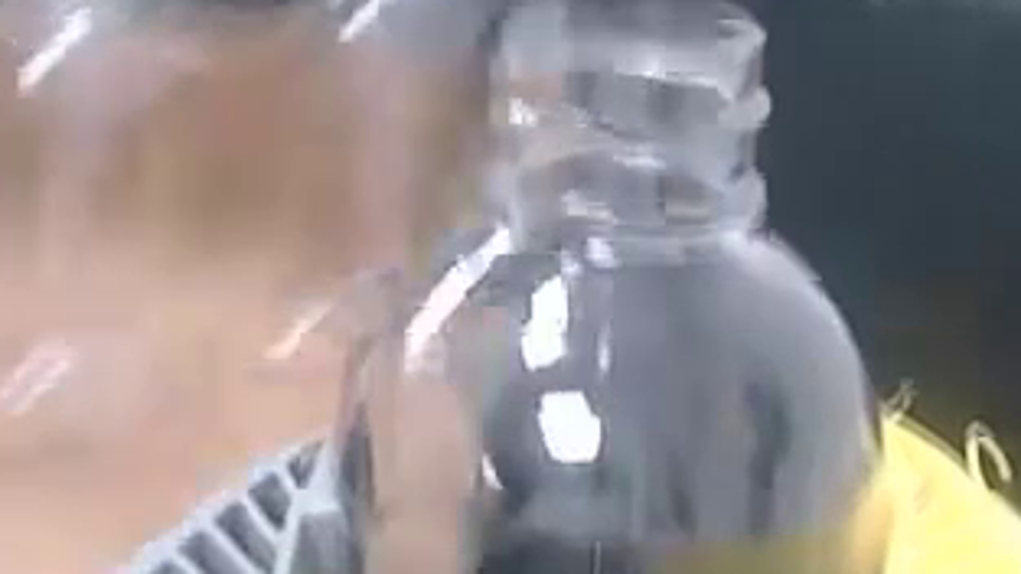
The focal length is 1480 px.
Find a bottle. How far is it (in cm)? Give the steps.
Pixel: (608, 441)
Edges: (345, 496), (880, 511)
Size in pixels = sqrt((880 - 345)^2 + (511 - 496)^2) = 535 px
Actual size: about 4.0 cm
Distance from the camera = focal length * actual size / size in pixels = 1480 * 4.0 / 535 = 11.1 cm
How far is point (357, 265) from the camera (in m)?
0.379
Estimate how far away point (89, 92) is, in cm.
40.9
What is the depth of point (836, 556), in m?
0.107
